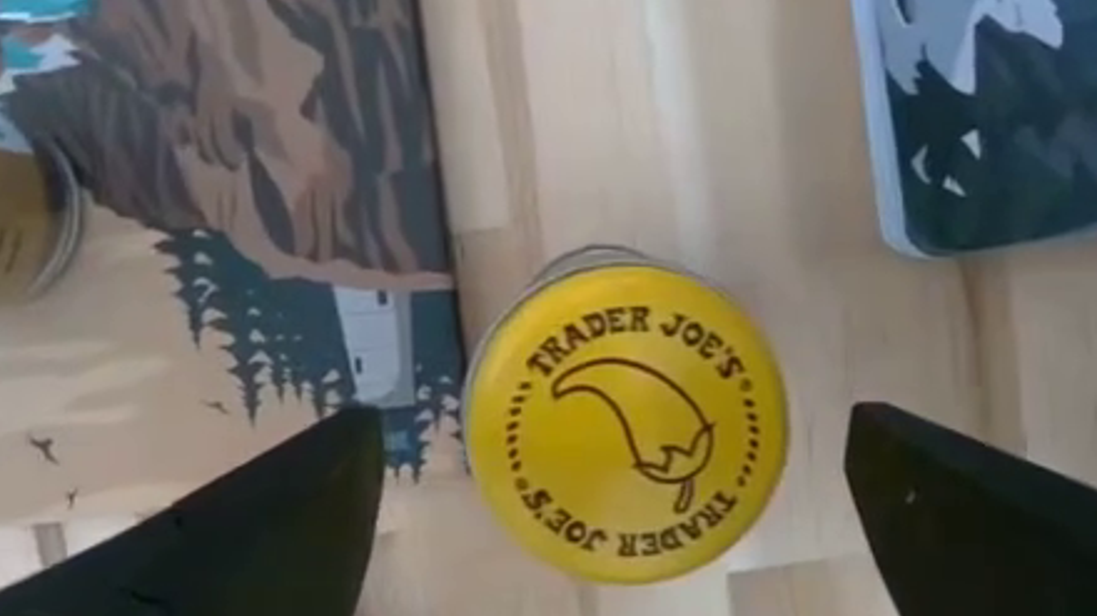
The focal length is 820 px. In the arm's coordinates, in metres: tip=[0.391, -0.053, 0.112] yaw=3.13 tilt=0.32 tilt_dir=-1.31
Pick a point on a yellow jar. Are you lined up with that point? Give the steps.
Yellow jar: pixel (627, 382)
Spot straight below the gripper: (622, 433)
Offset right in the image: about 0.001 m
Offset up in the image: about 0.008 m
Image right, in the arm's axes = (cos(yaw), sin(yaw)) = (cos(3.13), sin(3.13)) = (-1.000, 0.012)
Image up, in the arm's axes = (-sin(yaw), cos(yaw)) = (-0.012, -1.000)
Move = offset right * image right + offset up * image up = 0.001 * (-1.000, 0.012) + 0.008 * (-0.012, -1.000) = (-0.001, -0.008) m
Target = tip + move = (0.391, -0.053) + (-0.001, -0.008) = (0.390, -0.061) m
Distance to move = sqrt((-0.001)^2 + (-0.008)^2) = 0.008 m
Lined up (within 0.02 m)? 0.008 < 0.02, so yes
